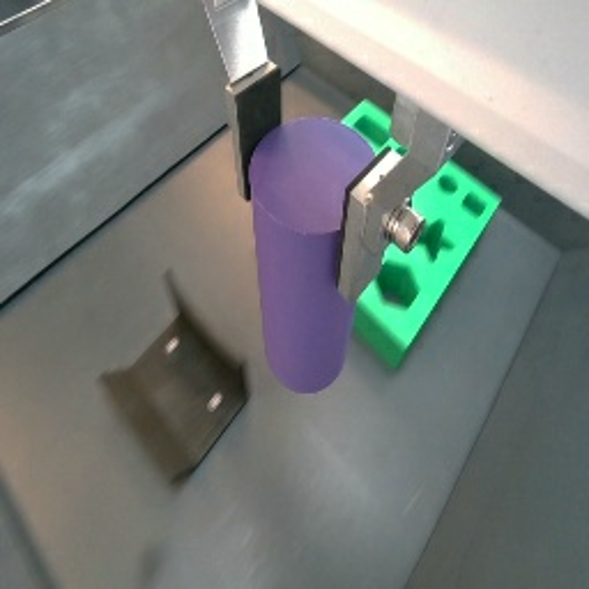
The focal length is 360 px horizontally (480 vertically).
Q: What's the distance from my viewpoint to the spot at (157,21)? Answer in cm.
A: 54.0 centimetres
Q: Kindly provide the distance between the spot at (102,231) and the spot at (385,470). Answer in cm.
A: 43.9 centimetres
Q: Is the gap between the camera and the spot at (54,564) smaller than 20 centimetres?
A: no
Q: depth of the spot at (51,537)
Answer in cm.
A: 34.7 centimetres
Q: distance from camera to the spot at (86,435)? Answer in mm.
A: 388 millimetres
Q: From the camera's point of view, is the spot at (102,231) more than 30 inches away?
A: no
